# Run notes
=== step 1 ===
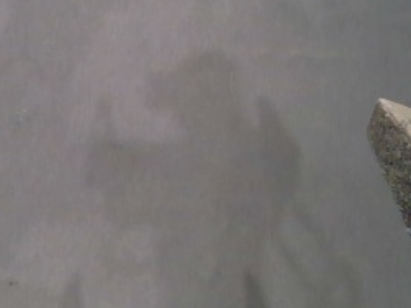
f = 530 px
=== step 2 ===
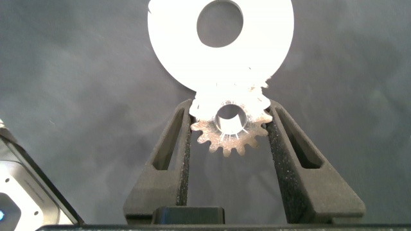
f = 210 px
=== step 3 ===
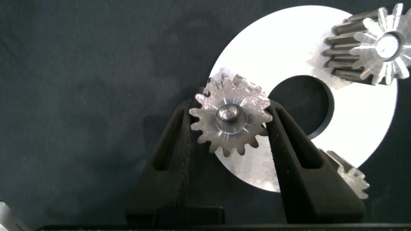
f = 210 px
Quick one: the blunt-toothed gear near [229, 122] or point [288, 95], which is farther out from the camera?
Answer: Point [288, 95] is further.
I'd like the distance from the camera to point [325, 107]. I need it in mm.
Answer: I'd say 152 millimetres.
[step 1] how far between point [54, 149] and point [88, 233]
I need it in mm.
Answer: About 59 millimetres apart.
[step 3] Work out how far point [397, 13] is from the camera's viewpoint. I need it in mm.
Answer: 105 millimetres from the camera.
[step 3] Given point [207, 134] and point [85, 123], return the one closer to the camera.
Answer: The closer one is point [207, 134].
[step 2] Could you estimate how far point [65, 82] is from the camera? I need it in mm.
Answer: Its depth is about 228 millimetres.
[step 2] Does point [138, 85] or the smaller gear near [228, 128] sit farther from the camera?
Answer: I'd go with point [138, 85].
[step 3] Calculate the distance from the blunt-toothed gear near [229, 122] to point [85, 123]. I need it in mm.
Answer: approx 121 millimetres
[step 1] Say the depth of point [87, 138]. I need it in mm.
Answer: 341 millimetres.
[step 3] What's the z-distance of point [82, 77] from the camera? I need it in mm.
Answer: Estimated at 153 millimetres.
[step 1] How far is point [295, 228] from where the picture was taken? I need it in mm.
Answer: Roughly 338 millimetres.
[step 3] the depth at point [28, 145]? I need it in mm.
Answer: I'd say 169 millimetres.
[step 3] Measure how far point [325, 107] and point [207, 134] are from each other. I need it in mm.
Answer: Roughly 100 millimetres in a straight line.
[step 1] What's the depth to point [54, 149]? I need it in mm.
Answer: That's 336 millimetres.
